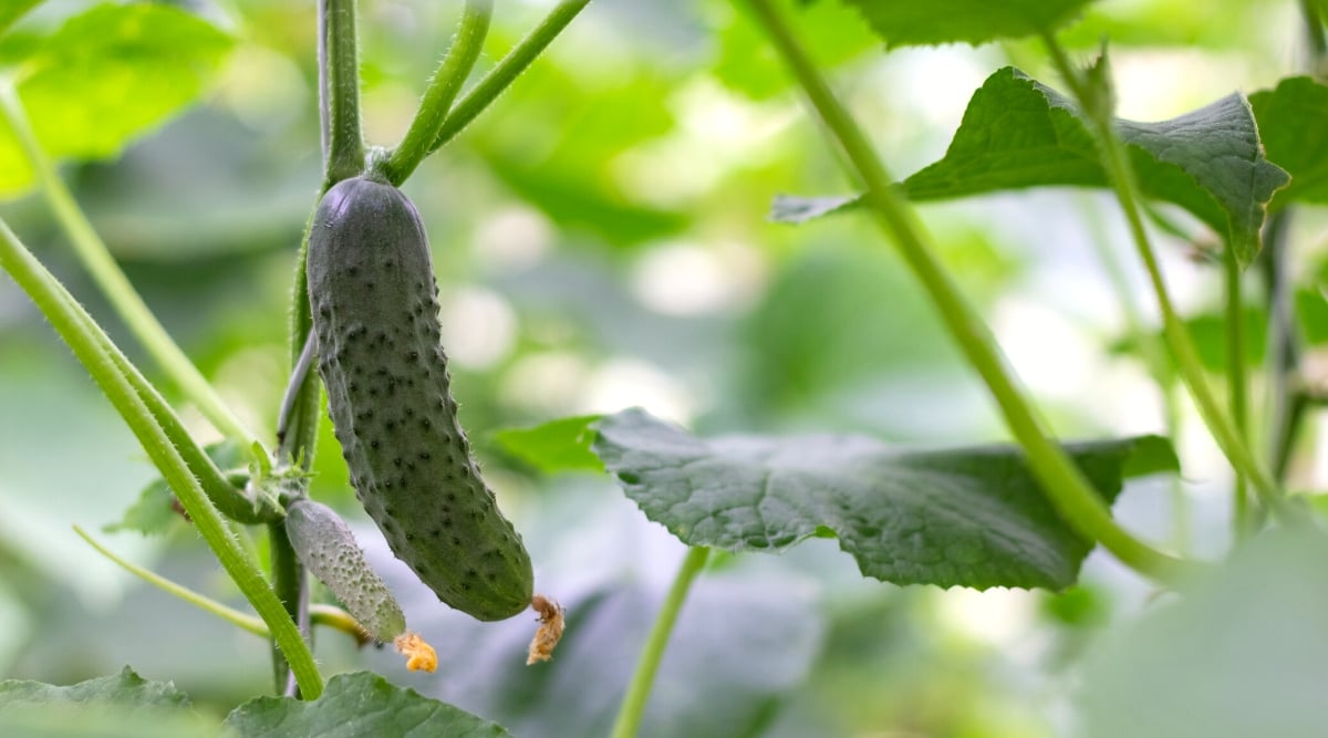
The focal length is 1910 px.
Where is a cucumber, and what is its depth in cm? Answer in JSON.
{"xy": [403, 401], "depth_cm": 43.8}
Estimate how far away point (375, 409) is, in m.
0.44
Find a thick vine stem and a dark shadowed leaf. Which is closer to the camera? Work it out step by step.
Thick vine stem: pixel (1162, 297), depth: about 42.3 cm
Dark shadowed leaf: pixel (869, 498), depth: about 48.3 cm
Comparison: 42.3 < 48.3
Closer to the camera: thick vine stem
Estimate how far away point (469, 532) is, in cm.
44.1
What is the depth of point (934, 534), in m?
0.47
